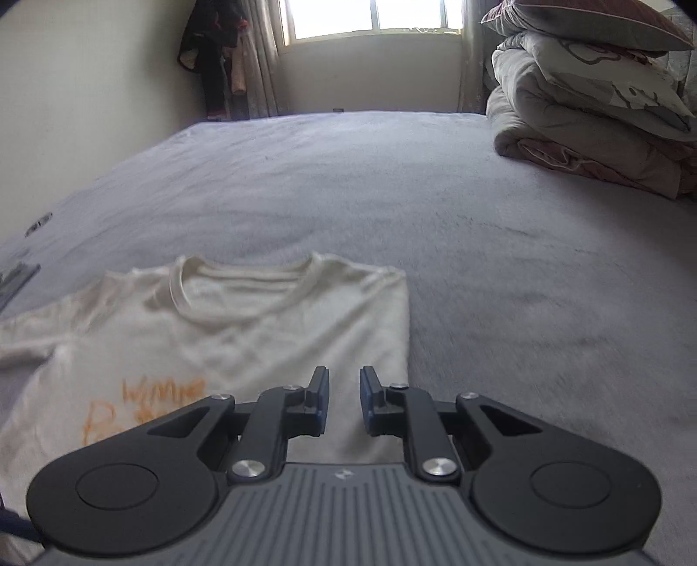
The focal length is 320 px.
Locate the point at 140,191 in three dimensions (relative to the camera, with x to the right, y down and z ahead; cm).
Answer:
(-51.2, -26.2, 66.7)

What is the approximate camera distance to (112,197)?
678 millimetres

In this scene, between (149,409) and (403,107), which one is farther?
(403,107)

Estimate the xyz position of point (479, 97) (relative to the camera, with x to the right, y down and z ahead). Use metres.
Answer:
(0.881, -1.294, 1.692)

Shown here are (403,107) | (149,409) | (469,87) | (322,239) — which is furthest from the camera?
(403,107)

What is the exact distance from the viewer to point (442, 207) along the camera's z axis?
392 mm

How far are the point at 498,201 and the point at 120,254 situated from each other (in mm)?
542

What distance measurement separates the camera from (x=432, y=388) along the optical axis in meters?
0.191

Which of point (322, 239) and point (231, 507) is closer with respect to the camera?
point (231, 507)

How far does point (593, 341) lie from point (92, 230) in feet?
2.581

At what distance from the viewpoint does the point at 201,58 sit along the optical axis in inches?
69.65

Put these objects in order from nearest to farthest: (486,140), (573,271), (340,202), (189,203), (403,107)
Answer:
(573,271) → (340,202) → (189,203) → (486,140) → (403,107)

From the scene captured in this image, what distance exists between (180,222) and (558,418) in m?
0.515

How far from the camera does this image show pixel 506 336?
0.215 metres

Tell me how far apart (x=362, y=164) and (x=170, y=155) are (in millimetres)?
846

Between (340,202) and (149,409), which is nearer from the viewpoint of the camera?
(149,409)

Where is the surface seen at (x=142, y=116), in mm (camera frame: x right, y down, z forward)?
(-1373, -1220, 1639)

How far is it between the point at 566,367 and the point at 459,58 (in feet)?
7.593

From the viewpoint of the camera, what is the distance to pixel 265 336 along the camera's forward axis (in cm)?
23.5

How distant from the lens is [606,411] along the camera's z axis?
14.9 cm

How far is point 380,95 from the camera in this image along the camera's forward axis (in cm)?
201.4

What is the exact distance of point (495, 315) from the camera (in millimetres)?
233

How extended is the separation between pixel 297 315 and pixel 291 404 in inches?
6.13
